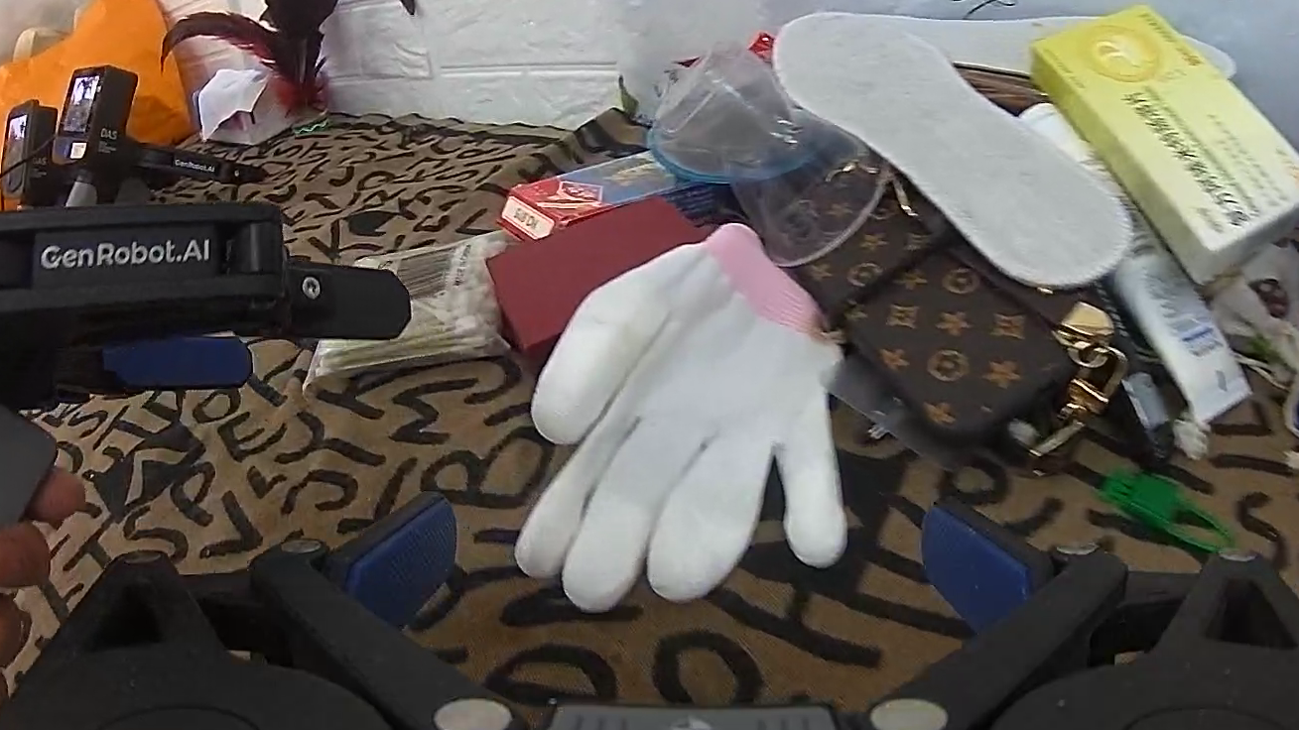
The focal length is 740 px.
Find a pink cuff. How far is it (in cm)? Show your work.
Location: (765, 281)
Edge pixels: (718, 229), (806, 333)
Size in the image = √((806 - 718)² + (333 - 229)²) = 136 px
True size ≈ 4.8 cm
Depth = focal length · true size / size in the image = 740 · 4.8 / 136 = 26.1 cm
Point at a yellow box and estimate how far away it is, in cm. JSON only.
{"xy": [1179, 148], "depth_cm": 21.9}
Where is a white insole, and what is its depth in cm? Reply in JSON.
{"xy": [951, 168], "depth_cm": 25.4}
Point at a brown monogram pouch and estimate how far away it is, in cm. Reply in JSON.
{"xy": [951, 346], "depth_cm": 22.4}
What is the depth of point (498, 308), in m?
0.29
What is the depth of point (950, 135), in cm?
26.3
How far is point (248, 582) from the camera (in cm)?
7.9
